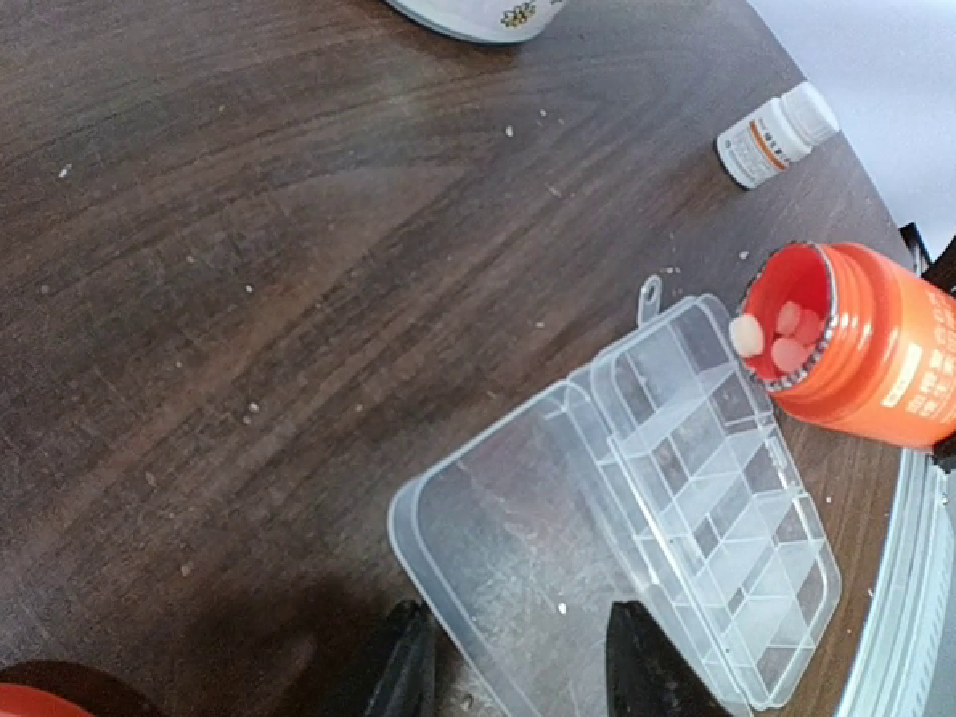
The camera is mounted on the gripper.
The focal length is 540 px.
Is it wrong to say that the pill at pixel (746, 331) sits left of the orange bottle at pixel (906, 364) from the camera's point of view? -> No
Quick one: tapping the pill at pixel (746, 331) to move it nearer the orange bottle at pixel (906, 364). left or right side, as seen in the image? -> Left
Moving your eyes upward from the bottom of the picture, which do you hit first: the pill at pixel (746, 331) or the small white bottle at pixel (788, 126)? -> The pill
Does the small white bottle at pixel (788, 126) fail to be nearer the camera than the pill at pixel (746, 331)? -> Yes
